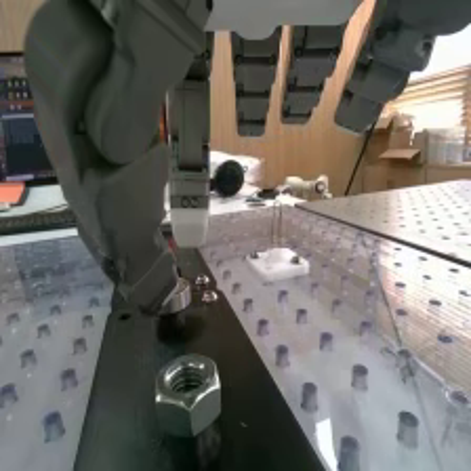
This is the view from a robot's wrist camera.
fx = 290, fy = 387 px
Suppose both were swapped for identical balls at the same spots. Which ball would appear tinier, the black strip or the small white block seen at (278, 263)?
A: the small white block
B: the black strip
A
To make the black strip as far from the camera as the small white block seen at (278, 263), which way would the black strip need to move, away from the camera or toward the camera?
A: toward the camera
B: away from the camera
B
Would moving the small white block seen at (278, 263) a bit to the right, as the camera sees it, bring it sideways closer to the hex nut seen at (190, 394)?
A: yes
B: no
B
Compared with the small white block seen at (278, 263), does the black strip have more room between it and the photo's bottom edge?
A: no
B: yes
A
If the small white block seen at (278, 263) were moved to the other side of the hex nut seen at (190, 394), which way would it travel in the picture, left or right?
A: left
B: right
A
